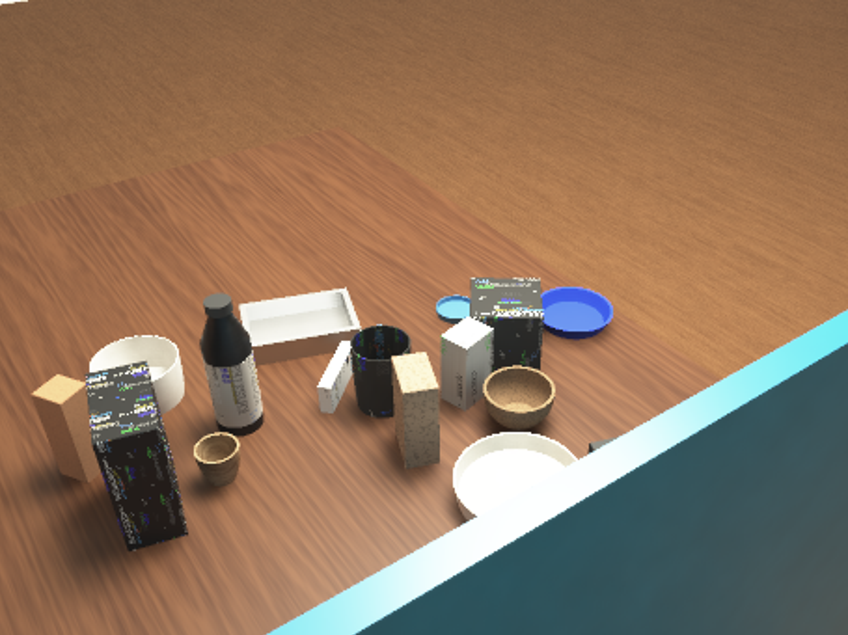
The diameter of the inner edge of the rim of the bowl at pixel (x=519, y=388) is 7.9 centimetres.
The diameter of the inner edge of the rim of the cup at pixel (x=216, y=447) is 4.3 centimetres.
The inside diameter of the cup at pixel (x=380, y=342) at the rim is 6.9 centimetres.
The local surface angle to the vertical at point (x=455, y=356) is 1 degree.
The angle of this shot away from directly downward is 55 degrees.
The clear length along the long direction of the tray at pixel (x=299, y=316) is 13.4 centimetres.
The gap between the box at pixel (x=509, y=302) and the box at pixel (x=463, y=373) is 1.1 centimetres.
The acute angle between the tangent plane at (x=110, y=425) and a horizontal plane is 0 degrees.
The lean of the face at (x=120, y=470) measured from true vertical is 0 degrees.
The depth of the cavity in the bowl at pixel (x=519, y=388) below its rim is 4.3 centimetres.
